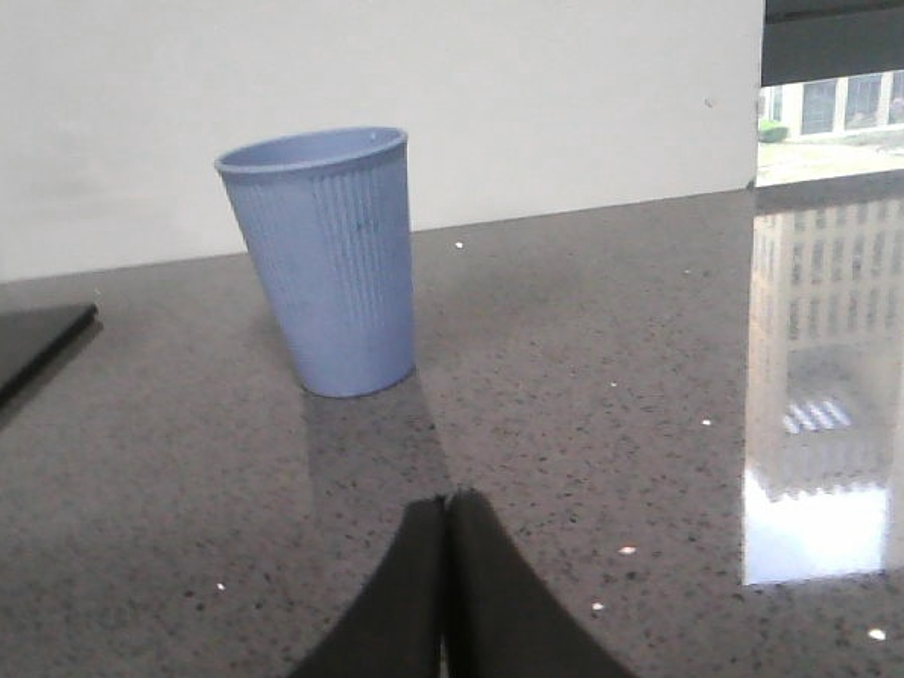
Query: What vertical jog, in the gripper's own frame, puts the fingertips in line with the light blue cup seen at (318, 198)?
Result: up: 24 mm
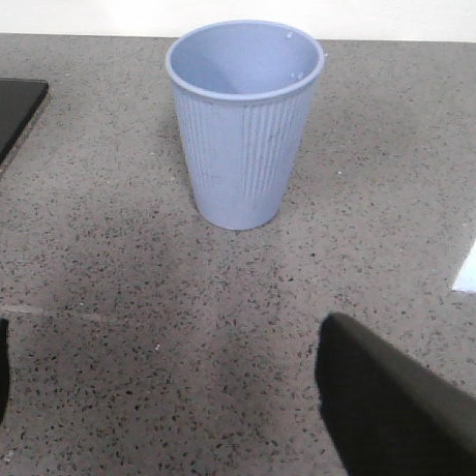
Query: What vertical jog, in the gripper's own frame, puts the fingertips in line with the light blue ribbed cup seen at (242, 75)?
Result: up: 42 mm
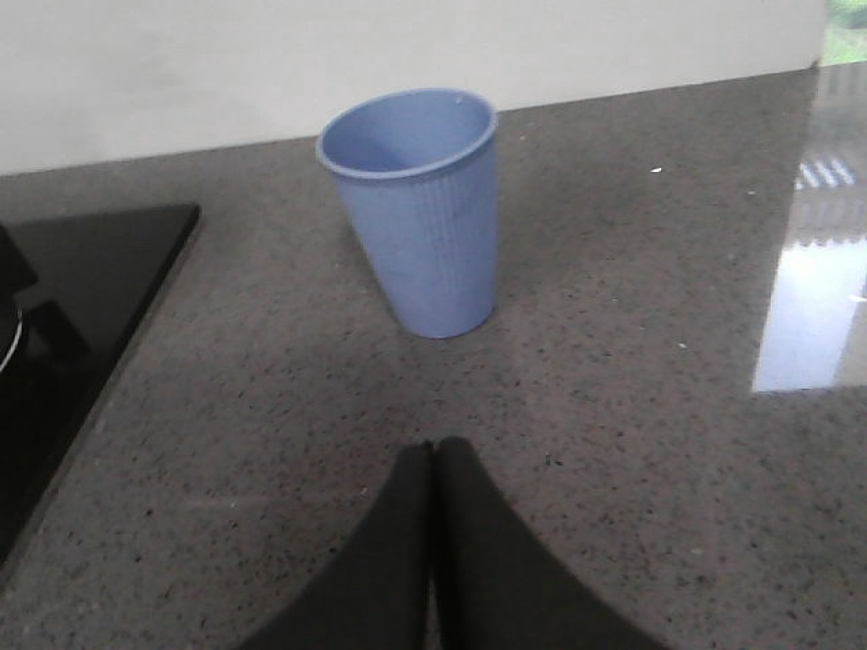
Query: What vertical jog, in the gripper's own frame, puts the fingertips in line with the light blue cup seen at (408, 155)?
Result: up: 25 mm
